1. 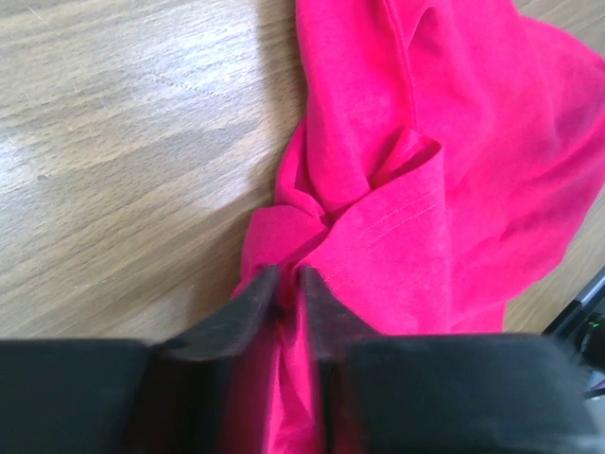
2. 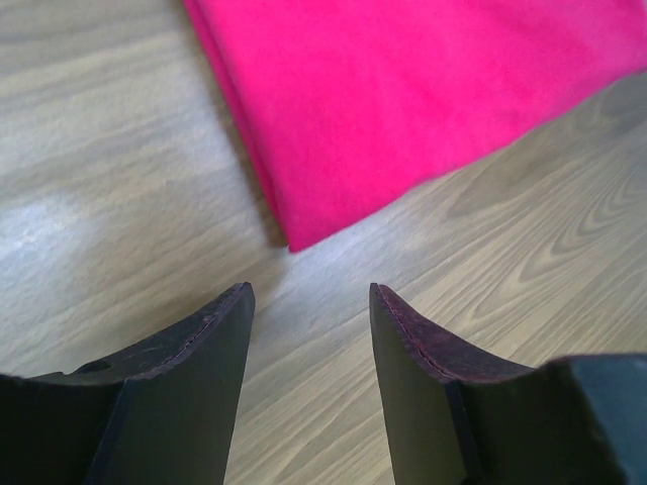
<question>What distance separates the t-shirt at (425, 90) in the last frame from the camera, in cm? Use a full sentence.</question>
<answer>The depth of the t-shirt at (425, 90) in the last frame is 18.6 cm.</answer>
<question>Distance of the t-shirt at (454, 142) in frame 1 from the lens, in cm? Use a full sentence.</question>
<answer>The distance between the lens and the t-shirt at (454, 142) in frame 1 is 22.2 cm.</answer>
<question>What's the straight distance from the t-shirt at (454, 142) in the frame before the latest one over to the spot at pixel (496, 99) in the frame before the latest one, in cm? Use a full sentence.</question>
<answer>The direct distance between the t-shirt at (454, 142) in the frame before the latest one and the spot at pixel (496, 99) in the frame before the latest one works out to 4.6 cm.</answer>
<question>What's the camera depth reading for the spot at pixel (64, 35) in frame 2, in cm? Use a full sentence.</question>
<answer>From where the picture was taken, the spot at pixel (64, 35) in frame 2 is about 13.7 cm away.</answer>
